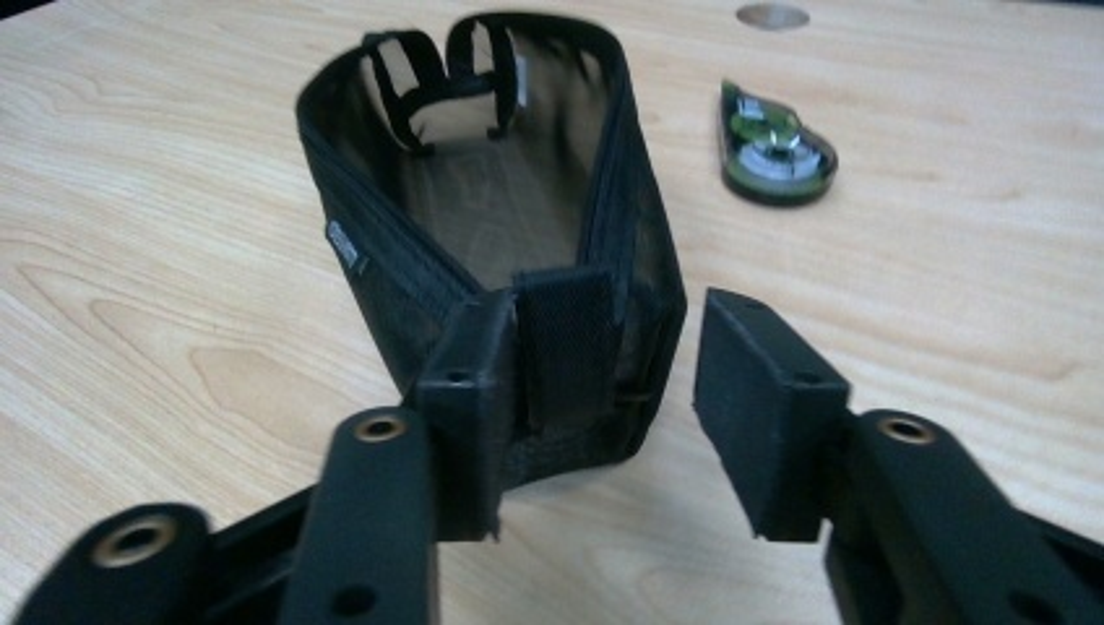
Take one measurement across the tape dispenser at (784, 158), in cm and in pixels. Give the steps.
Physical size ≈ 5.3 cm
Endpoints: (723, 133), (828, 177)
Size in pixels = sqrt((828 - 723)^2 + (177 - 133)^2) = 114 px
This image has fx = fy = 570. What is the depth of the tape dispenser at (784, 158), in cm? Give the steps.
Depth = focal length * physical size / size in pixels = 570 * 5.3 / 114 = 26.5 cm
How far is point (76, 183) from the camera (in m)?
0.285
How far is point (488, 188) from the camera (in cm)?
25.8
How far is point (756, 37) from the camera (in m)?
0.370
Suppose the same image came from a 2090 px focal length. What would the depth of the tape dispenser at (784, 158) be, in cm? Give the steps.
Depth = focal length * physical size / size in pixels = 2090 * 5.3 / 114 = 97.2 cm
